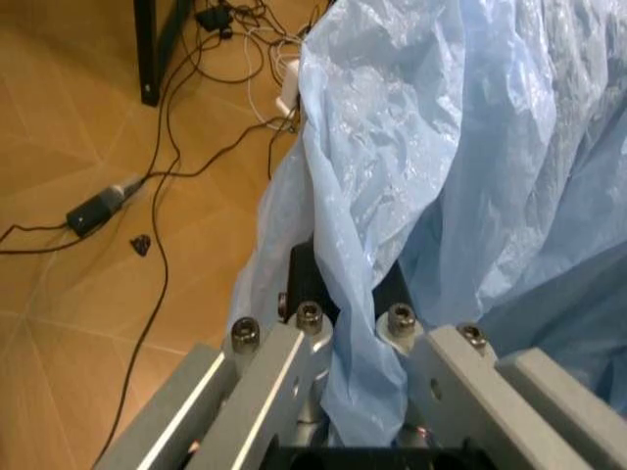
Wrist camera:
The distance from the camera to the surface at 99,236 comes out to 35 inches.
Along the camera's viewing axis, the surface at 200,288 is 36 inches out.
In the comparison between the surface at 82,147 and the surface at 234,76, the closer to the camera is the surface at 82,147.
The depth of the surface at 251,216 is 43 inches.
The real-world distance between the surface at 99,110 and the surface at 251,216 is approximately 23 inches.
